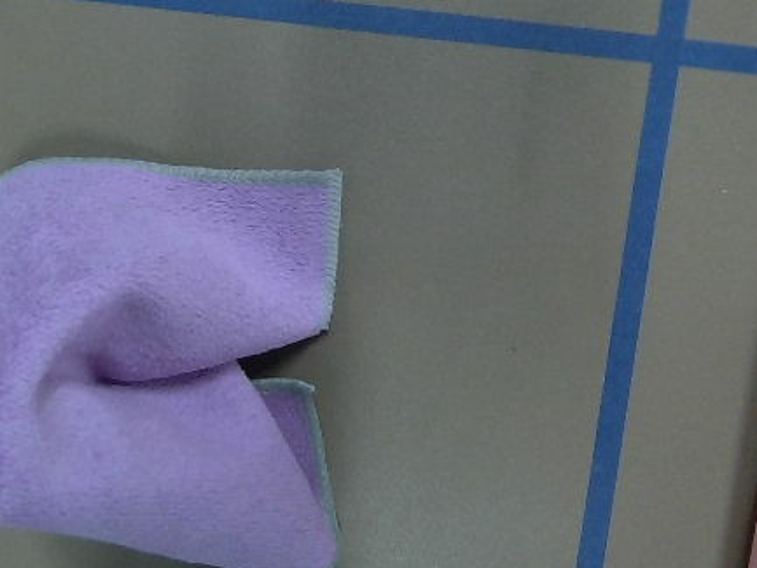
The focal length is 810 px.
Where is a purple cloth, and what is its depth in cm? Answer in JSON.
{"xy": [126, 277], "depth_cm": 24.4}
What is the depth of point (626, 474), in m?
0.310
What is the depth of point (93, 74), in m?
0.318
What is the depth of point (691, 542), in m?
0.310
